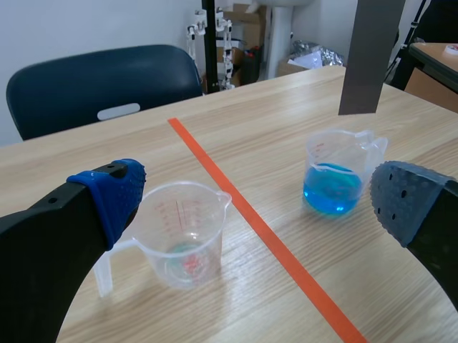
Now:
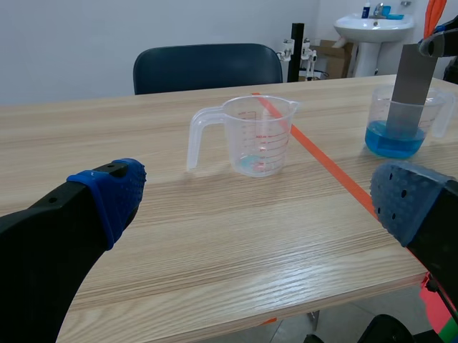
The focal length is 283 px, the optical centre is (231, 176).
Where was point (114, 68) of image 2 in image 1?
out of view
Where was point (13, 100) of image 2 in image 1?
out of view
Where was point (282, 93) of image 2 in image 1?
[204, 114]
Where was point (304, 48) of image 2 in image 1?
[218, 18]
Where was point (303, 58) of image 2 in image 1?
[218, 29]
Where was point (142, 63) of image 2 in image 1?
[16, 90]
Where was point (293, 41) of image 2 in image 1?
[204, 11]
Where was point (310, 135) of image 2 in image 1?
[244, 188]
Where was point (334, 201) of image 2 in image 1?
[285, 306]
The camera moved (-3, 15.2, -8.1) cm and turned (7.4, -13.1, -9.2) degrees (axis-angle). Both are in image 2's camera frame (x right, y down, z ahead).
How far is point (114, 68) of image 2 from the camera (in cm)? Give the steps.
Same point in image 1: out of view, so can't triangulate
Depth ≈ 165.9 cm
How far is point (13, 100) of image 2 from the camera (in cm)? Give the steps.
Same point in image 1: out of view, so can't triangulate
Depth ≈ 152.6 cm
